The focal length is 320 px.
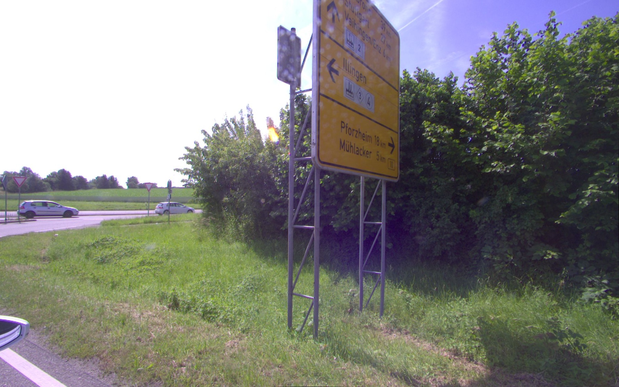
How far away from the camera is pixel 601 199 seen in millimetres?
4816

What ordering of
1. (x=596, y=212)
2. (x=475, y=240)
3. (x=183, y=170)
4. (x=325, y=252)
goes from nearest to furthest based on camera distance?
(x=596, y=212) → (x=475, y=240) → (x=325, y=252) → (x=183, y=170)

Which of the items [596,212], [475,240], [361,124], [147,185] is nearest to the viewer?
[361,124]

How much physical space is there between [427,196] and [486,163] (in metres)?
1.43

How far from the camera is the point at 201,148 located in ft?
52.7

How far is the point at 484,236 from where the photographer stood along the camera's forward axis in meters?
6.78

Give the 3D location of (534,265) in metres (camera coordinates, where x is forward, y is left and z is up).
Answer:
(6.10, -4.32, -1.23)

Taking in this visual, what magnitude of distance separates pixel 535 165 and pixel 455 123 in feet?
6.36

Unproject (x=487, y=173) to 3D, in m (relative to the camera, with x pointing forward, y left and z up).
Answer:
(6.78, -3.79, 0.53)

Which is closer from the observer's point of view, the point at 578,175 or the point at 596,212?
the point at 596,212

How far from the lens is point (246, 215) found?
1153 centimetres

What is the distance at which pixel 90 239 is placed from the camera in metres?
11.5

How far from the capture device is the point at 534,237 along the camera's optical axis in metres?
6.11

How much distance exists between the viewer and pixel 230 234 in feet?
37.2

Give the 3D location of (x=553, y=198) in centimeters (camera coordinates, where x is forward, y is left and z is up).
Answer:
(620, -477, 2)

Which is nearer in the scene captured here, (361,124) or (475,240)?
(361,124)

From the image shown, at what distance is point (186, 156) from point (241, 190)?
4097mm

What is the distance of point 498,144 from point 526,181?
0.85 m

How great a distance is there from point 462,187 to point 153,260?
8.11 meters

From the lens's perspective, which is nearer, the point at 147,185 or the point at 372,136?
the point at 372,136

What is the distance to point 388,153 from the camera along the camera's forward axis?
533 cm

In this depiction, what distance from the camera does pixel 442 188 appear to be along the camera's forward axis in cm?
704

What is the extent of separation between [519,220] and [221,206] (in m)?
11.5
